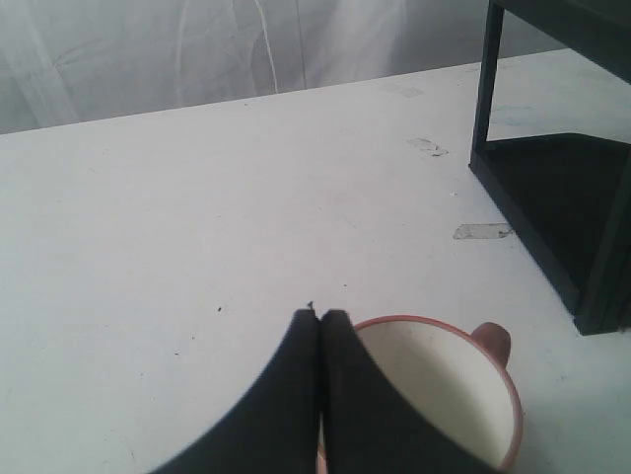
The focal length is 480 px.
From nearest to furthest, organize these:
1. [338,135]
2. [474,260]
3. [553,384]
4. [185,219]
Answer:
[553,384] → [474,260] → [185,219] → [338,135]

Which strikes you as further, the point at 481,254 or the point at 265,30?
the point at 265,30

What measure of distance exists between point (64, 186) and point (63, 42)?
277 millimetres

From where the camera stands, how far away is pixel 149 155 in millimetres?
613

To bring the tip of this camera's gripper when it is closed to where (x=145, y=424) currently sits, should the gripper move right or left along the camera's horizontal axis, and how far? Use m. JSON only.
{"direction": "left", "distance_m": 0.099}

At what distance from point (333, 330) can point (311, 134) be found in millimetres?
529

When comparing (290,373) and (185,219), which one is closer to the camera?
(290,373)

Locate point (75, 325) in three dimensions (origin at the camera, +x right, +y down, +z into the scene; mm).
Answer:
(-174, 80, 357)

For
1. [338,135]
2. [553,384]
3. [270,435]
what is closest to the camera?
[270,435]

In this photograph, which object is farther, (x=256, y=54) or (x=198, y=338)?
(x=256, y=54)

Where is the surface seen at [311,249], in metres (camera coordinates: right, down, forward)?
(-0.003, 0.029, 0.412)

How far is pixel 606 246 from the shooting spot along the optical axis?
0.912 feet

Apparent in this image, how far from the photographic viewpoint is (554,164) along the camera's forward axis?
46.1cm

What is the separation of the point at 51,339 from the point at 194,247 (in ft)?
0.425

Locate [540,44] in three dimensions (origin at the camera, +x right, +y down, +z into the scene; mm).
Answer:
(378, -284, 819)

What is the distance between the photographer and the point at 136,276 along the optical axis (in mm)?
402

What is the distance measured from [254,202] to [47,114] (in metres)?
0.476

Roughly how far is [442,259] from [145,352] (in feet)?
0.755

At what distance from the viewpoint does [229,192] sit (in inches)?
20.10

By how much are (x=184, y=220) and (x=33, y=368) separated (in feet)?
0.606

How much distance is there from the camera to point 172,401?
294 mm

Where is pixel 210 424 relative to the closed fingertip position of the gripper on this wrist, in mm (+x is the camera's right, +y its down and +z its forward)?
(-61, 87, 159)

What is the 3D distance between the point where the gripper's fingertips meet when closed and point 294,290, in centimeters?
25.1

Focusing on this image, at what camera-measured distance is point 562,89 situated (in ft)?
2.250

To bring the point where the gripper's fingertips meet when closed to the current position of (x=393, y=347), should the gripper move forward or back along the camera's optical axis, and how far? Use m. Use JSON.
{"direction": "forward", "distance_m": 0.105}

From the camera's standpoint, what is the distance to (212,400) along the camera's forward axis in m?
0.293

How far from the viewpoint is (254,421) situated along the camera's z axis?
0.072 m
